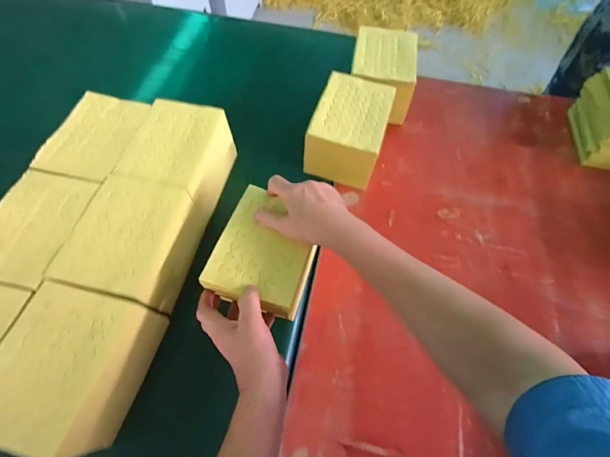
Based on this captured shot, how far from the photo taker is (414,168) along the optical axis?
0.645 m

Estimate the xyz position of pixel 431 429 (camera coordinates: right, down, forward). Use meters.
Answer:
(0.166, 0.263, 0.433)

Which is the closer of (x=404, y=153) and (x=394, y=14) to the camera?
(x=404, y=153)

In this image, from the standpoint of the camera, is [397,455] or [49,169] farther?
[49,169]

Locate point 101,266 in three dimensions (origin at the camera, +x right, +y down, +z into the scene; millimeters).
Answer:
(-251, 47, 409)

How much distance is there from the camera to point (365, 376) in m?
0.461

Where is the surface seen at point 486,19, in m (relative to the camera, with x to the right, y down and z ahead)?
(1.173, -1.348, 2.135)

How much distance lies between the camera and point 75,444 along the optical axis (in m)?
0.339

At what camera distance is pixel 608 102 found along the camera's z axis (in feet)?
2.008

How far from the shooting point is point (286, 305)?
15.37 inches

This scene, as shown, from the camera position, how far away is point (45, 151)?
1.601 ft

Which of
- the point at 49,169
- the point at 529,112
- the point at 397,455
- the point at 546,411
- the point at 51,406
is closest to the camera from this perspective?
the point at 546,411

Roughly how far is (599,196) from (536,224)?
14.9 centimetres

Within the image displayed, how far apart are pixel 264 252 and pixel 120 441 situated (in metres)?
0.302

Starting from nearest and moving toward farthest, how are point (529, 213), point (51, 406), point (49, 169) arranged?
1. point (51, 406)
2. point (49, 169)
3. point (529, 213)

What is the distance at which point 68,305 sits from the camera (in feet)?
1.272

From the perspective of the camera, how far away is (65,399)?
34.2 cm

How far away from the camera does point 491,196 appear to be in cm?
61.6

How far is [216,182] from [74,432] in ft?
1.256

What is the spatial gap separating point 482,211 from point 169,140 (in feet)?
1.802

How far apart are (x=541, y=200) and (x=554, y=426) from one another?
19.45 inches

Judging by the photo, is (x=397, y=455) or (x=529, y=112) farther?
(x=529, y=112)

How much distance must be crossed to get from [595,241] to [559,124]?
0.954 ft
